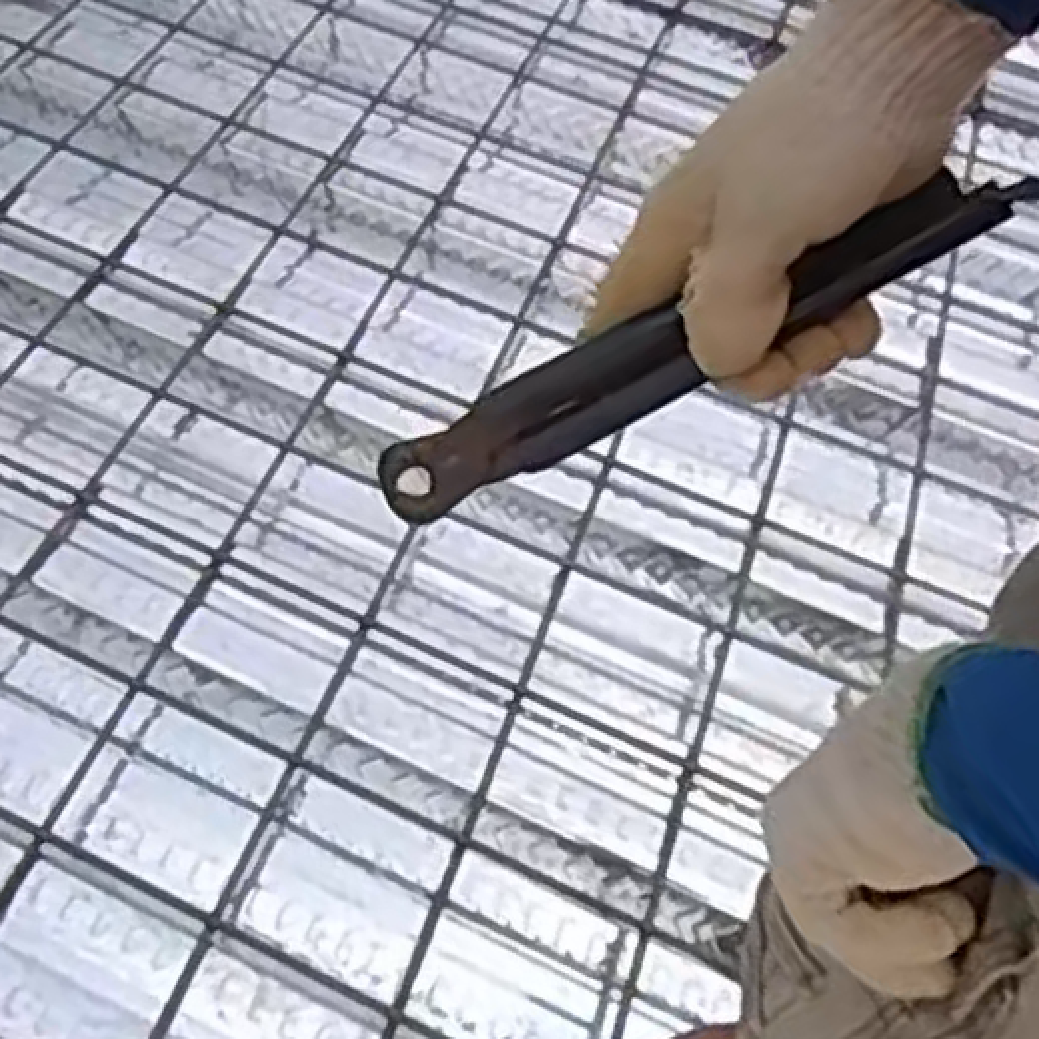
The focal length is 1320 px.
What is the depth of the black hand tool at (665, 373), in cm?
51.3
